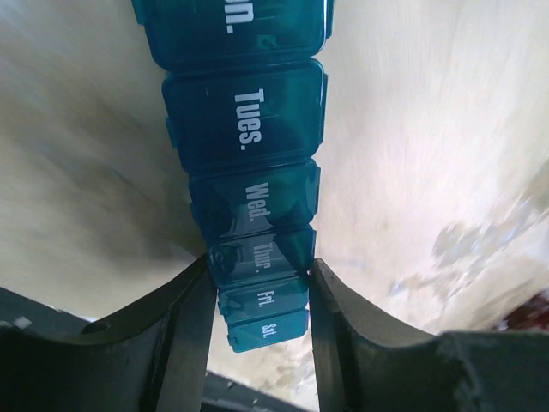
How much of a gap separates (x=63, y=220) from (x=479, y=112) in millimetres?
174

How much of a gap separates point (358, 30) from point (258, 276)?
9.3cm

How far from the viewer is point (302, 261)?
0.132m

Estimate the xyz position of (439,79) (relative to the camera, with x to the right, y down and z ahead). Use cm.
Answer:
(6.2, -5.0, 12.9)

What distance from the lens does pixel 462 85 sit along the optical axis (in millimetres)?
136

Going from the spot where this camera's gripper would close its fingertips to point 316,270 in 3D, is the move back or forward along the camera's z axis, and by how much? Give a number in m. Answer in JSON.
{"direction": "back", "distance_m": 0.025}

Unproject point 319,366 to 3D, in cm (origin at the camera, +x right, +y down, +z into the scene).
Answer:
(1.3, 5.2, 10.9)

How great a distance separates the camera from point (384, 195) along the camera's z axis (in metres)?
0.165

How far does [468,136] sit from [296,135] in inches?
4.16

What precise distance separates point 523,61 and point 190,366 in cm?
17.4

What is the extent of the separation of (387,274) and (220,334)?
0.372ft

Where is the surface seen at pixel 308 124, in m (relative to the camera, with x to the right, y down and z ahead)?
(0.008, -0.024, 0.097)

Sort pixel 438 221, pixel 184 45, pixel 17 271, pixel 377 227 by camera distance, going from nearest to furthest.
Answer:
pixel 184 45 → pixel 17 271 → pixel 377 227 → pixel 438 221

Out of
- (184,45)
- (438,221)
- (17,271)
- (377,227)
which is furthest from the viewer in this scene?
(438,221)

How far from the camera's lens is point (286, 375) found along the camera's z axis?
0.909 feet

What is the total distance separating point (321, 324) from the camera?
106 mm

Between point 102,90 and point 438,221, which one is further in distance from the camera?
point 438,221

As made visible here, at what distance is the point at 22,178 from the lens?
0.097 m

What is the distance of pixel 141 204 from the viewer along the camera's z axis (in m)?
0.117

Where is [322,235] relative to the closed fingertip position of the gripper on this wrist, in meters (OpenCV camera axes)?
(0.029, -0.011, 0.019)

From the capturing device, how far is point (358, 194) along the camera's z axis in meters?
0.157

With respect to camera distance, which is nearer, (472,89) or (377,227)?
(472,89)

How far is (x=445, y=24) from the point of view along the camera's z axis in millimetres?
114

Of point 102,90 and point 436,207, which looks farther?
point 436,207

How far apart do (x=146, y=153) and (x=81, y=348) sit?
0.239 ft

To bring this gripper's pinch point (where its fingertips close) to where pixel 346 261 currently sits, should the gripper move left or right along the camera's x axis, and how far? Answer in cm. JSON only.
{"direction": "right", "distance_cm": 4.7}

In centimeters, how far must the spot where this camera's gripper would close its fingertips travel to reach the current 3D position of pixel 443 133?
10.1
